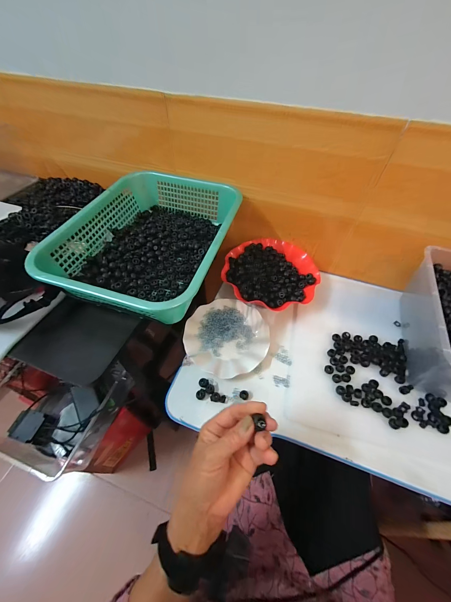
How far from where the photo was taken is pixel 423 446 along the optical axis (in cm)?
40.9

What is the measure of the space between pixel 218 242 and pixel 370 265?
0.434m

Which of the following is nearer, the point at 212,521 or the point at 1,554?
the point at 212,521

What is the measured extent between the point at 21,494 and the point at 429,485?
148.1 centimetres

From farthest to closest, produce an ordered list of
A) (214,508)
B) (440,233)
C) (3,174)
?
(3,174) > (440,233) > (214,508)

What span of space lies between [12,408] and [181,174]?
4.311 ft

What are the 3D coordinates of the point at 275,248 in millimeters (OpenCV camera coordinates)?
(135, -144, 639)

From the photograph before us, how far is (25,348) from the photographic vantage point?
1.347 ft

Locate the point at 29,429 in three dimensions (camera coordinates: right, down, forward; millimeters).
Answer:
(-548, 359, 656)

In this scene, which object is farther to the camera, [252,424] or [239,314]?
[239,314]

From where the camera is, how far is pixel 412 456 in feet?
1.323

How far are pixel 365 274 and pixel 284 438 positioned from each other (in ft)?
1.545

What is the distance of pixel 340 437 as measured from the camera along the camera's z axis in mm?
420

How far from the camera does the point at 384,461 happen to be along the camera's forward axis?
40.1cm

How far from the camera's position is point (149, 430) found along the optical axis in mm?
992

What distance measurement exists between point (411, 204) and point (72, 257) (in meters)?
0.725

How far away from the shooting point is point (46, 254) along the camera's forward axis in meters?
0.417

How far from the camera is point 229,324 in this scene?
1.754 ft

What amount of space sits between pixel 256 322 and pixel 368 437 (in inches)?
11.53

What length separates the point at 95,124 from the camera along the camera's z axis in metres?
0.880

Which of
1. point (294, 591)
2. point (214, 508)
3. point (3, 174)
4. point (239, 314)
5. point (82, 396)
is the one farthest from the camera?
point (3, 174)

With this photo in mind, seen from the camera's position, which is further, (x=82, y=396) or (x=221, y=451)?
(x=82, y=396)

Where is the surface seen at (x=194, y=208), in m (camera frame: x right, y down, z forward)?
(-0.084, -0.250, 0.636)
